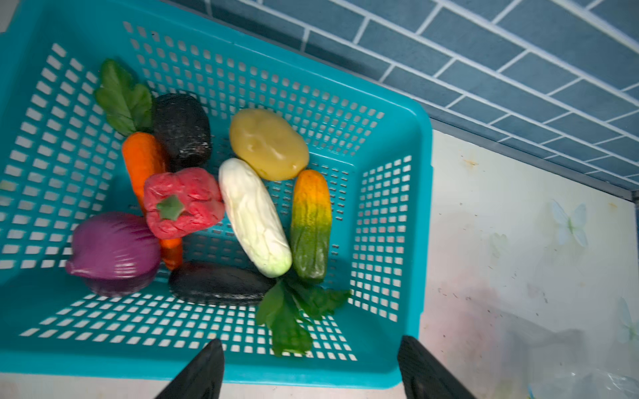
Which direction, left or right, do you sweep the white cabbage to get it farther from the gripper, as the camera sees it? Left.
After turning the image a quarter turn counterclockwise, would the red pepper at (186,203) sit above or below the green-orange cucumber? Below.
Placing a thin print of this photo face up on a lightbox and looking down, which side would the orange carrot appear on: left or right? Left.
If a cursor that belongs on the white cabbage sat on the purple onion instead, which way would it be off, right or left? Left.
Would the purple onion appear on the left or right if this photo were shown mirrored? Right.
Ranked by vertical place in the image, with rank 1 nearest the top edge, which of the yellow potato or the dark eggplant has the lower-numbered rank? The yellow potato.
